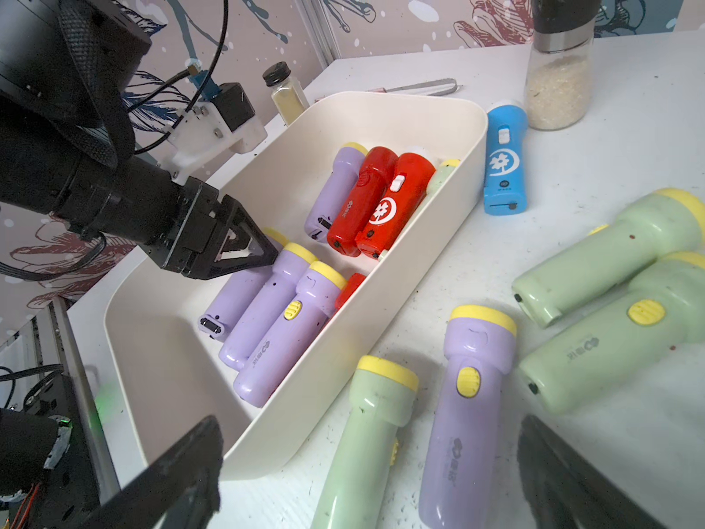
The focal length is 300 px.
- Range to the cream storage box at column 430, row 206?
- about 21.9 cm
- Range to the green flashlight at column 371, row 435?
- about 18.7 cm
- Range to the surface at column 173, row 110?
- about 57.7 cm
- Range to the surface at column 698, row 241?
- about 17.6 cm
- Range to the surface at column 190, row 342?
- about 34.2 cm
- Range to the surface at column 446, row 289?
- about 26.1 cm
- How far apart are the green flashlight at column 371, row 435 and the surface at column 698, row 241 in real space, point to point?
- about 23.8 cm
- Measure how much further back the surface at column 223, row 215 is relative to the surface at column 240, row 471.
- about 5.7 cm
